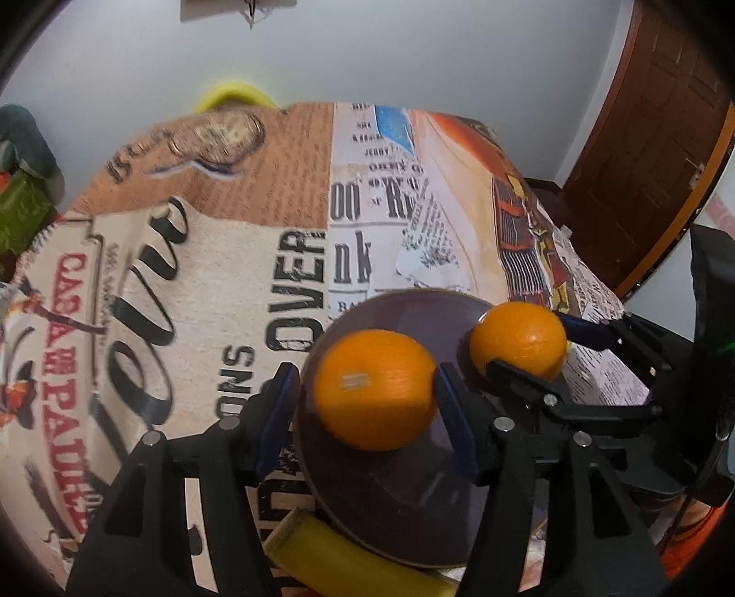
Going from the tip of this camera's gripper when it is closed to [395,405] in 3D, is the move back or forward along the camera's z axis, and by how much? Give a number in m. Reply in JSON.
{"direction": "back", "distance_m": 0.025}

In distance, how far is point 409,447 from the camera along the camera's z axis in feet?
0.49

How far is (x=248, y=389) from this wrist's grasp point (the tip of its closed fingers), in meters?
0.09

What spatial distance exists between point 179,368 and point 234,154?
24.6 centimetres

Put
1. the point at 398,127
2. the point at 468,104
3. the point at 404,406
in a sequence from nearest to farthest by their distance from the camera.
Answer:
the point at 404,406 → the point at 398,127 → the point at 468,104

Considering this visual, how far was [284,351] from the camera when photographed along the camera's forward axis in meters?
0.18

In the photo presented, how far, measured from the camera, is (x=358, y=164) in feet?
1.02

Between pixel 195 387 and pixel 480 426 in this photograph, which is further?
pixel 195 387

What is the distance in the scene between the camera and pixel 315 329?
0.20 metres

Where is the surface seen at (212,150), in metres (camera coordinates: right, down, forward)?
(-0.181, -0.168, 0.259)

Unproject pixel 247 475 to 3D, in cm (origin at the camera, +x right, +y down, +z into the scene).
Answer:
(-3.2, 4.7, 5.8)

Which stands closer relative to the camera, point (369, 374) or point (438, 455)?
point (369, 374)

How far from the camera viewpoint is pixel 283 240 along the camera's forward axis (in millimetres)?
242

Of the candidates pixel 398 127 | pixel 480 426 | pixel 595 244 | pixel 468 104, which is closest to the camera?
pixel 480 426

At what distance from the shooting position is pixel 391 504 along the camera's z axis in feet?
0.40

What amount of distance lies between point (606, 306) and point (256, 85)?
1185mm

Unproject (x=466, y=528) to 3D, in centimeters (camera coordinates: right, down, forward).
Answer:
(5.6, 13.3, 11.3)

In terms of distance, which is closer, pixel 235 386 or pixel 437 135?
pixel 235 386

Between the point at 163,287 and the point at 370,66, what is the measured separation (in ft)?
3.72

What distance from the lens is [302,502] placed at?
0.12m

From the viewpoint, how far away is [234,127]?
0.29 m

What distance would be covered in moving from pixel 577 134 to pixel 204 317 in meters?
2.28

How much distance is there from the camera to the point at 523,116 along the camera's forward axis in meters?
1.18

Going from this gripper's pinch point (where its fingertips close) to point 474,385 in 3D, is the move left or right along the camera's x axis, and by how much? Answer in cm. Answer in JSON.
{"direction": "right", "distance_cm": 7.2}

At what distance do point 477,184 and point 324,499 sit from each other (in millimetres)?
339

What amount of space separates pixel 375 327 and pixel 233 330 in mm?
101

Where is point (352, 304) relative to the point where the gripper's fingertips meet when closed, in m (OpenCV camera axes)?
(-0.012, -0.028, 0.088)
